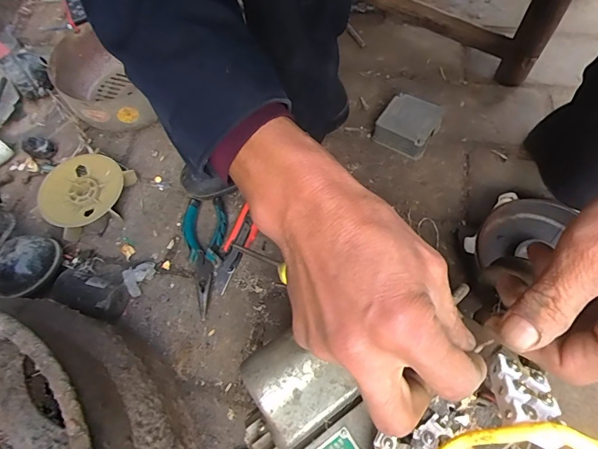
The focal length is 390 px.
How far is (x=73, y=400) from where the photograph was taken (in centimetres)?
28.8

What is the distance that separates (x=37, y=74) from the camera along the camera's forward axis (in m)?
0.63

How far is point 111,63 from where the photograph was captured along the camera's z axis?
66.8 centimetres

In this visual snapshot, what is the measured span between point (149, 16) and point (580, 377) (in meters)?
0.29

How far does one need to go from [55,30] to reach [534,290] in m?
0.90

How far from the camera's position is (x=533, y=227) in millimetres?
490

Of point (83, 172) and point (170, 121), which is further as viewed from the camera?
point (83, 172)

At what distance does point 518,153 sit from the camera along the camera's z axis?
0.55 metres

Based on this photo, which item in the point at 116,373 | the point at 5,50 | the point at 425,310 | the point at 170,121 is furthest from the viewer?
the point at 5,50

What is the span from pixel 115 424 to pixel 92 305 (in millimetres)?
175

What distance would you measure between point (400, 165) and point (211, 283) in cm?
30.2

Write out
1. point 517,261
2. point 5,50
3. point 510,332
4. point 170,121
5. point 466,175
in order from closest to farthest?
point 510,332 → point 170,121 → point 517,261 → point 466,175 → point 5,50

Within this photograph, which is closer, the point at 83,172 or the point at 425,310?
the point at 425,310

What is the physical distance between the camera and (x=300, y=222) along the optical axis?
21.0 centimetres

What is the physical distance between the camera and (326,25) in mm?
394

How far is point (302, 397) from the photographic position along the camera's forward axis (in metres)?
0.26

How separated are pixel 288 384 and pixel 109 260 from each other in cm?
36.6

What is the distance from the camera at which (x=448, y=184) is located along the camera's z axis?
1.748 feet

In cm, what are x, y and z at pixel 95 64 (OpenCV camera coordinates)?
(-33.7, -26.5, 65.4)

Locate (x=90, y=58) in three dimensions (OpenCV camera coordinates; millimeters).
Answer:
(-341, -271, 645)

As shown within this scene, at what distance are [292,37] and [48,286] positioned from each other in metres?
0.41

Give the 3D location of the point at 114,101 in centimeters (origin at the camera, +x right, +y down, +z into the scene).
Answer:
(-26.0, -17.4, 55.6)

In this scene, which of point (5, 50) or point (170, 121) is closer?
point (170, 121)
